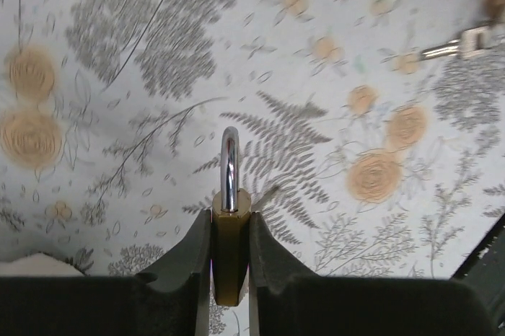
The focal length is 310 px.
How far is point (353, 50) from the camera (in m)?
0.200
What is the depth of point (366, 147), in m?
0.220
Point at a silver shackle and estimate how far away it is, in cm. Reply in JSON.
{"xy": [231, 171], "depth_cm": 12.3}
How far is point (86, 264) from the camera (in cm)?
22.9
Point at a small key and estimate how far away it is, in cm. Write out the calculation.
Position in the image: (470, 46)
Edges: (420, 58), (492, 36)
Size in the image = sqrt((492 - 420)^2 + (58 - 36)^2) = 75 px
Physical size: about 4.9 cm
Distance = focal length * physical size / size in the image = 310 * 4.9 / 75 = 20.3 cm
